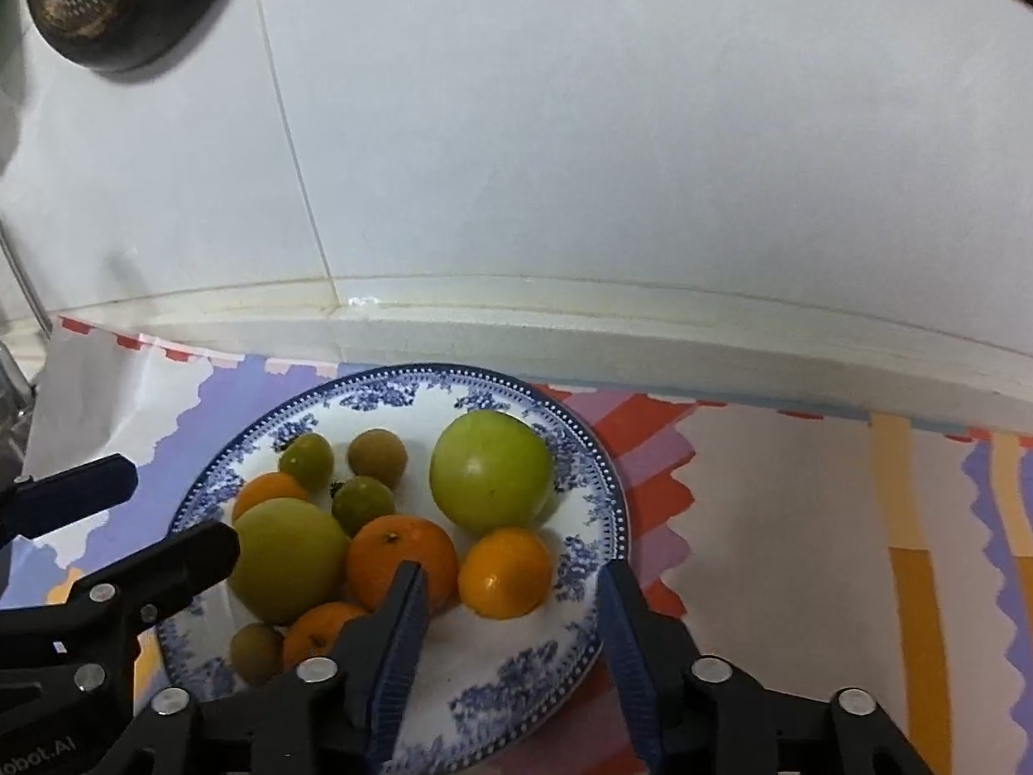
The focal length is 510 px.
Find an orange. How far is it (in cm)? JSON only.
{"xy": [505, 571], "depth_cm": 17.1}
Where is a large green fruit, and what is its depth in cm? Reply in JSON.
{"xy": [288, 560], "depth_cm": 16.5}
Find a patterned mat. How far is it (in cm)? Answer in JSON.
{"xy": [919, 571], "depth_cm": 16.6}
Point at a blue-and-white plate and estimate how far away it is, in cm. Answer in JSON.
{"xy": [505, 694], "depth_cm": 15.4}
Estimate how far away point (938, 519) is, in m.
0.181
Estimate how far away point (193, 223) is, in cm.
27.4
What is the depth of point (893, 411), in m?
0.213
